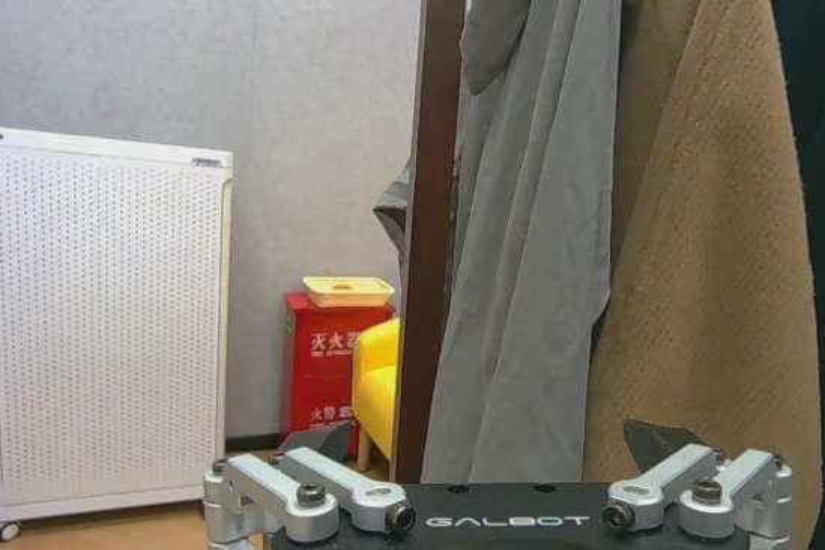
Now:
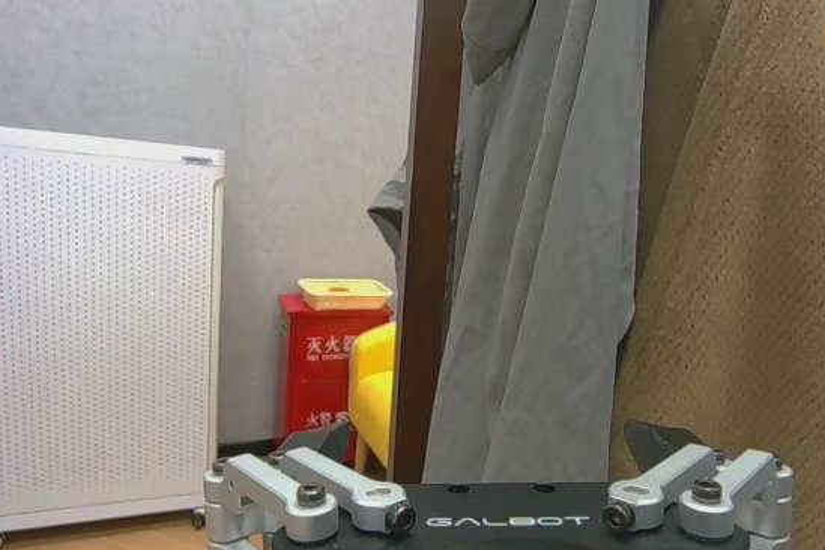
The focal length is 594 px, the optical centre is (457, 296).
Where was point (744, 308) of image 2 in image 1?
[702, 292]
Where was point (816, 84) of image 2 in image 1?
[761, 100]
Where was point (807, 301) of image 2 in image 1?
[754, 285]
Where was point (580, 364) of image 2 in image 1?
[561, 339]
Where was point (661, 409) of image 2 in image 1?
[632, 379]
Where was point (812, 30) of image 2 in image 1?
[758, 54]
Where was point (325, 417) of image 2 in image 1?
[329, 411]
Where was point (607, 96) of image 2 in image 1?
[584, 110]
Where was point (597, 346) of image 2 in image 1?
[575, 324]
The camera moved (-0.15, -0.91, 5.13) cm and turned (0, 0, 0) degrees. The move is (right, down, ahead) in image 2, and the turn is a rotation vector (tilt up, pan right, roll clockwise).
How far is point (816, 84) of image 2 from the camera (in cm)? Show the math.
Same point in image 1: (761, 100)
Lens distortion: small
Without the rotation = (761, 100) rotated by (0, 0, 0) degrees = (761, 100)
Disparity in x = 761 - 816 = -55 px
Pixels from centre = 761 - 457 = 304 px
Depth = (focal length * move right - pixels from centre * move ahead) / disparity = (594 * (-0.15) - 304 * 5.13) / (-55) = (-89.1 - 1559.52) / (-55) = -1648.62 / (-55) = 30.0 cm
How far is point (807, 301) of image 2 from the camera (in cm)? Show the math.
Same point in image 1: (754, 285)
Lens distortion: small
Without the rotation = (754, 285) rotated by (0, 0, 0) degrees = (754, 285)
Disparity in x = 754 - 807 = -53 px
Pixels from centre = 754 - 457 = 297 px
Depth = (focal length * move right - pixels from centre * move ahead) / disparity = (594 * (-0.15) - 297 * 5.13) / (-53) = (-89.1 - 1523.61) / (-53) = -1612.71 / (-53) = 30.4 cm
